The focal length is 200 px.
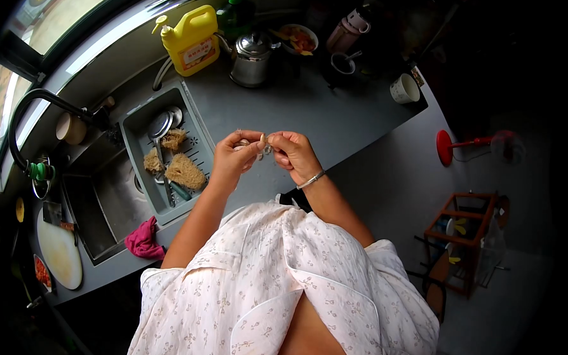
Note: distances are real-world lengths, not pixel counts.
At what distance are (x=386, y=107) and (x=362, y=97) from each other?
139mm

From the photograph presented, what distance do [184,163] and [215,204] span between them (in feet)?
0.943

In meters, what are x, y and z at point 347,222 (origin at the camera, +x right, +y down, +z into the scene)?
(0.120, 0.084, 0.351)

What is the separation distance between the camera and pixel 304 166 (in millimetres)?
343

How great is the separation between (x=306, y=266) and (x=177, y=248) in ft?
0.777

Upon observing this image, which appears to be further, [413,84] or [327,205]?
[413,84]

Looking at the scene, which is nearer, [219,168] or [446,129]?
[219,168]

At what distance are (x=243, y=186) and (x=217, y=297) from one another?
1.302ft

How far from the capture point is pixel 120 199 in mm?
673

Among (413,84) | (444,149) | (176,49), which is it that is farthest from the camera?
(444,149)

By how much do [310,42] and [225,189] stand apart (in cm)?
55.5

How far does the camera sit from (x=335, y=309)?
0.153 m

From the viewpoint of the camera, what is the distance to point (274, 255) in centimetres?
22.8

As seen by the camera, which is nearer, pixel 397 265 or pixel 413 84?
pixel 397 265

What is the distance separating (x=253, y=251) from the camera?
0.229m

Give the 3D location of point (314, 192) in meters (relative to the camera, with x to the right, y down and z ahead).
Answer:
(0.056, 0.028, 0.358)

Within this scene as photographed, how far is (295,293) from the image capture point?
0.167m

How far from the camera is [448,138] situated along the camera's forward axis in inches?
72.20

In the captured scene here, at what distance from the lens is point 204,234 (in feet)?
1.057

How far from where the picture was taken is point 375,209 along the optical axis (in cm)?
170.0

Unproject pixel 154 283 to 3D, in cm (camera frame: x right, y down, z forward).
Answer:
(-20.8, 17.4, 23.3)

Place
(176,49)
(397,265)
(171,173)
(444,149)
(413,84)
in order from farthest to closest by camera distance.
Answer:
(444,149) → (413,84) → (171,173) → (176,49) → (397,265)

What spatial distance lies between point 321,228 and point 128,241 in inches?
22.25
